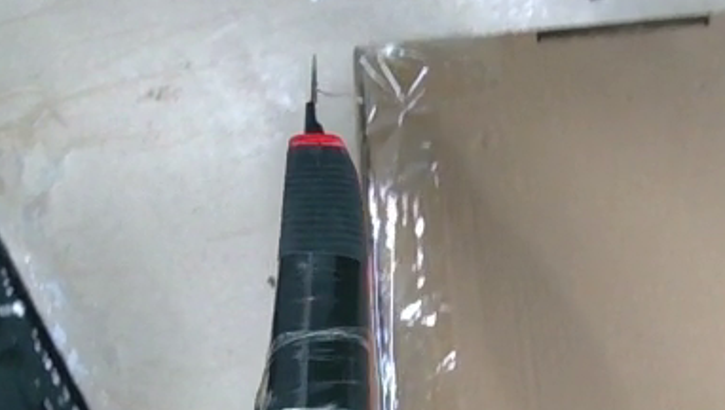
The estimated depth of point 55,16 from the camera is 37.3 centimetres.
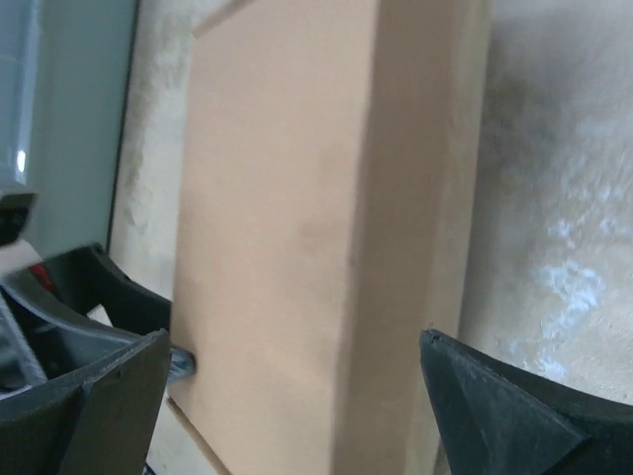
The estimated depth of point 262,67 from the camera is 21.1 centimetres.
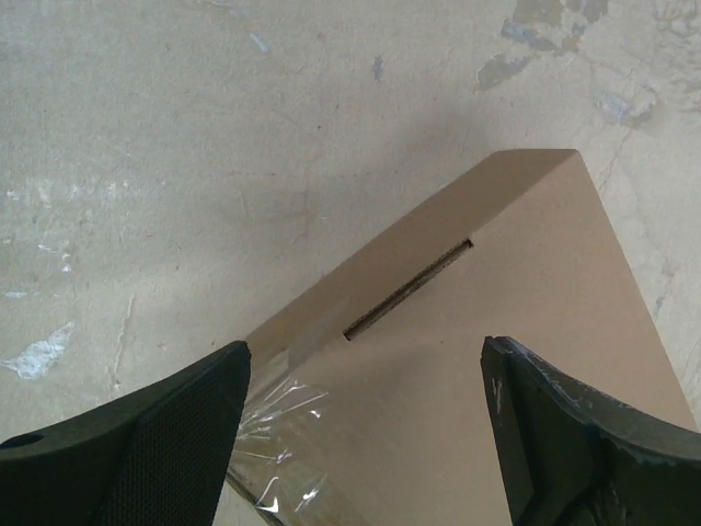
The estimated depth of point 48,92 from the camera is 19.0 centimetres.
